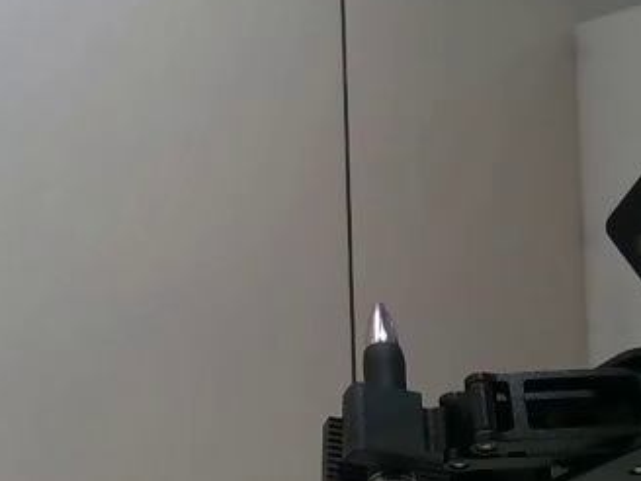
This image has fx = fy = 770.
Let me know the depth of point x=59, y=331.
392 millimetres
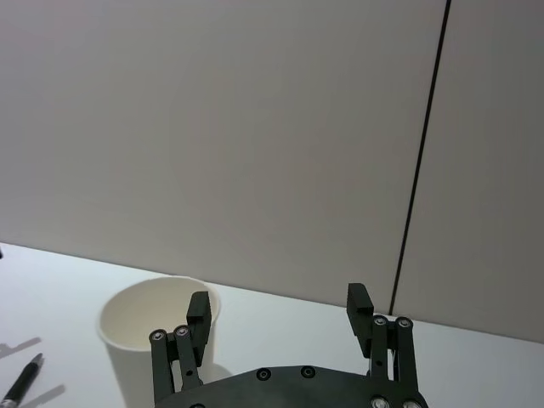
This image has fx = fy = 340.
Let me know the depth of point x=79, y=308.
422 millimetres
